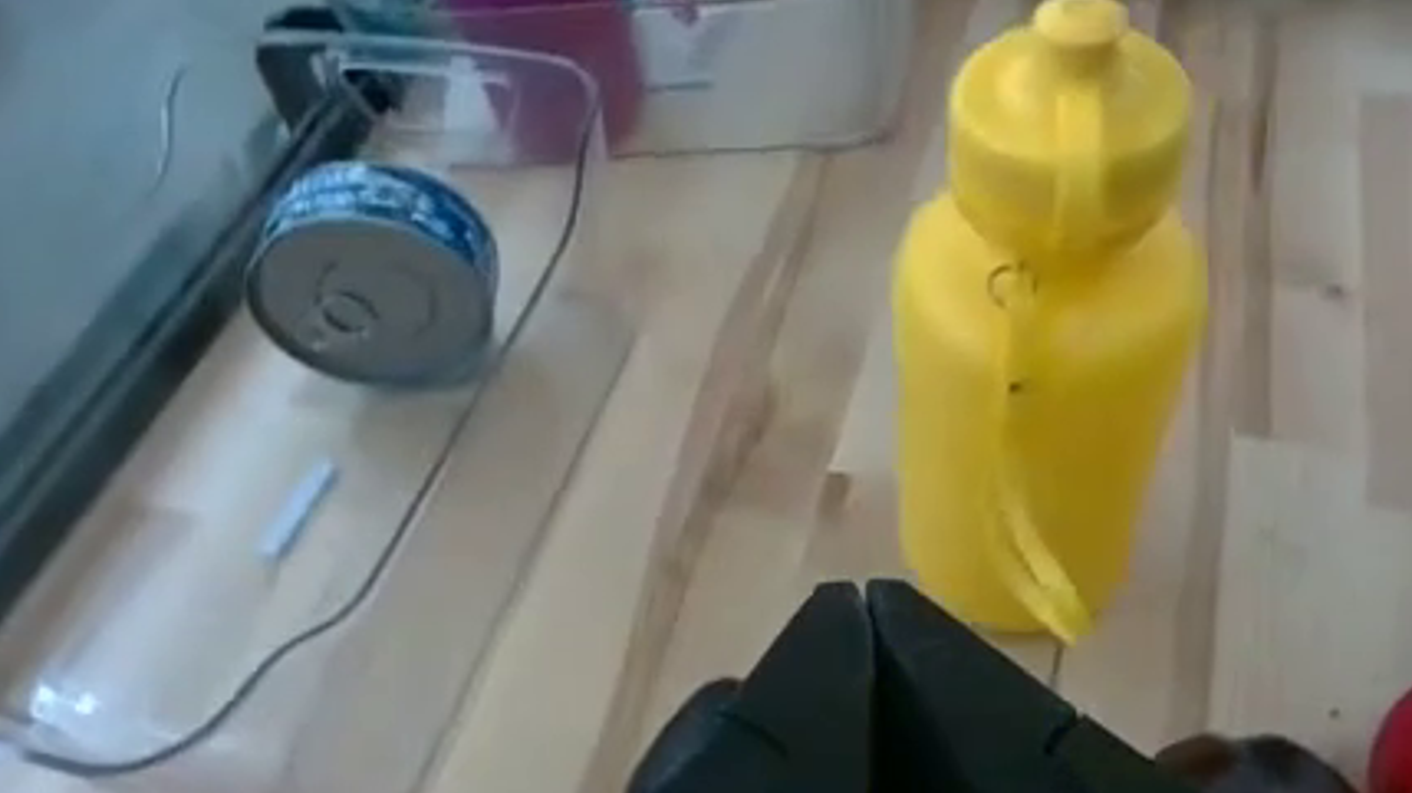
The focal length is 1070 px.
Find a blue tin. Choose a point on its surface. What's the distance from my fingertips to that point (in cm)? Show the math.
Where the fingertips would meet: pixel (868, 620), depth ≈ 11.0 cm
Blue tin: pixel (376, 274), depth ≈ 37.3 cm
Ahead = object depth - fingertip depth = 37.3 - 11.0 = 26.3 cm
Right of the fingertips ≈ -14.8 cm
Down from the fingertips ≈ -7.5 cm
Total distance = √(ahead² + right² + down²) = √(26.3² + (-14.8)² + (-7.5)²) = 31.1 cm
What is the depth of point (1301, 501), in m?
0.348
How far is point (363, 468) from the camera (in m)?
0.399
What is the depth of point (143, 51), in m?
2.214
